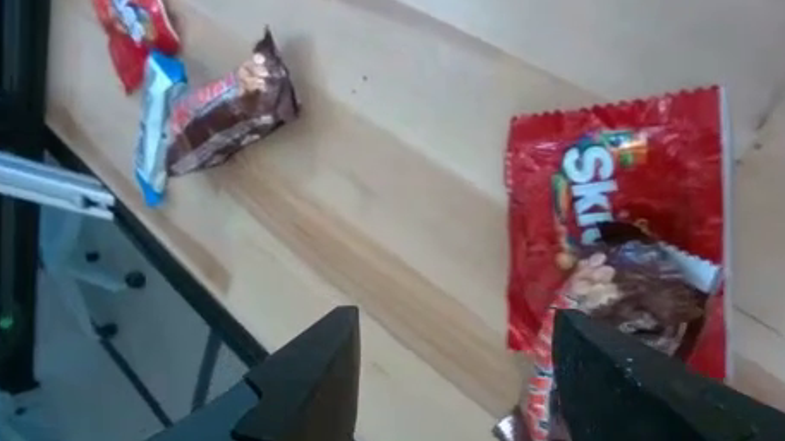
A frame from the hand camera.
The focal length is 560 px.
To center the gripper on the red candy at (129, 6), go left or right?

left

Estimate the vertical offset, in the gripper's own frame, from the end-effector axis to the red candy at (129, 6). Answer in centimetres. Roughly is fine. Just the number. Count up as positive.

7

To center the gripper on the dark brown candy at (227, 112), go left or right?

left

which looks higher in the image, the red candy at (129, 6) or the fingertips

the red candy at (129, 6)

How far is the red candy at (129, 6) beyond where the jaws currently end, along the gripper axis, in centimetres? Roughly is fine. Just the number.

23

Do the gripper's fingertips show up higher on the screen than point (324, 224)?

no

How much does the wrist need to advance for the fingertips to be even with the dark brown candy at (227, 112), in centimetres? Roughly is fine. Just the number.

15

